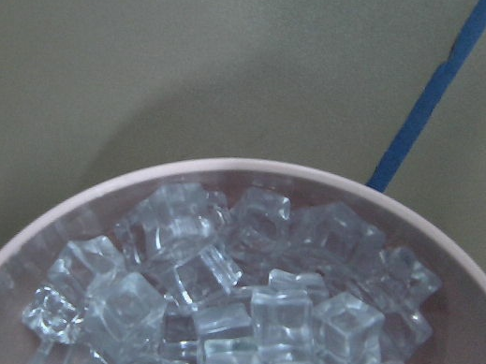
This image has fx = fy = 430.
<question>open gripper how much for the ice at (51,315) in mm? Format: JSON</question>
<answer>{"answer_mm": 24}</answer>
